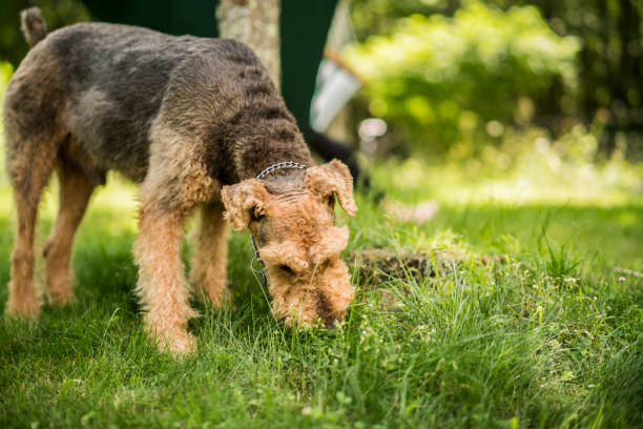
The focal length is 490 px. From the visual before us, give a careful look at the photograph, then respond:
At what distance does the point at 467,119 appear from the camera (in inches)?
502

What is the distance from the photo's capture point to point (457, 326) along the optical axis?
97.5 inches

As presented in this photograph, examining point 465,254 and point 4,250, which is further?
point 4,250

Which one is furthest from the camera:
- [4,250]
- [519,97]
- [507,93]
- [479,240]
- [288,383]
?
[519,97]

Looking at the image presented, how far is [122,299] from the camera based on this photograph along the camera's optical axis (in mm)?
3553

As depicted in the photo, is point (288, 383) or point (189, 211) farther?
point (189, 211)

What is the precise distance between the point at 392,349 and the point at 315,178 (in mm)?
1003

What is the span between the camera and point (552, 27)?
19500 mm

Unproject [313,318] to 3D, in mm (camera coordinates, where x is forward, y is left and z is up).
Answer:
(2480, 40, -525)

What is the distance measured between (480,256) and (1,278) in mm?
4370

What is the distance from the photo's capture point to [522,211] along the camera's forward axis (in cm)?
623

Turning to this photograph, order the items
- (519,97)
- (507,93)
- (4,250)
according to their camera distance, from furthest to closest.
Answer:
(519,97) > (507,93) > (4,250)

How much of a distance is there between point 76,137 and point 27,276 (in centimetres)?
122

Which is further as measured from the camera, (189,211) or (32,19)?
(32,19)

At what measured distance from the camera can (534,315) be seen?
2629 millimetres

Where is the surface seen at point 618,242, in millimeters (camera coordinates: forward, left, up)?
(5762, -3495, -328)

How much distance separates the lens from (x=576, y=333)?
2660mm

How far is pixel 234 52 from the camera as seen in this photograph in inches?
134

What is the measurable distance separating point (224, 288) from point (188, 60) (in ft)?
5.30

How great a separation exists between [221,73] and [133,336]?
1.75 metres

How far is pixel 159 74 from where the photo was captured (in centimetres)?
341

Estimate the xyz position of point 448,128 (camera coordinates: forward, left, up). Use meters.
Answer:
(12.55, -3.25, 2.20)

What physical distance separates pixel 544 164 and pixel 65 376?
10929 mm
